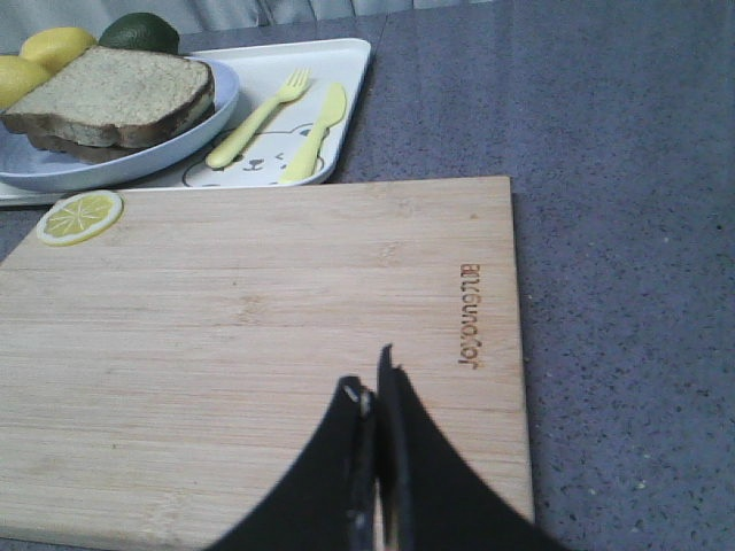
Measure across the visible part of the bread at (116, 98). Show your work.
Physical span ≈ 14.6 cm
Edges: (29, 92), (211, 105)
Span in the image = √((211 − 29)² + (105 − 92)²) = 182 px
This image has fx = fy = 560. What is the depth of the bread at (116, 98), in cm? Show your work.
Distance = focal length × physical span ÷ span in the image = 560 × 14.6 ÷ 182 = 44.9 cm
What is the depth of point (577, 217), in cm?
35.0
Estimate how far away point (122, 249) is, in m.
0.37
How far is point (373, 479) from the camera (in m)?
0.09
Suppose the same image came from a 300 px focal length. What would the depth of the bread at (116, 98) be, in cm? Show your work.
Distance = focal length × physical span ÷ span in the image = 300 × 14.6 ÷ 182 = 24.1 cm
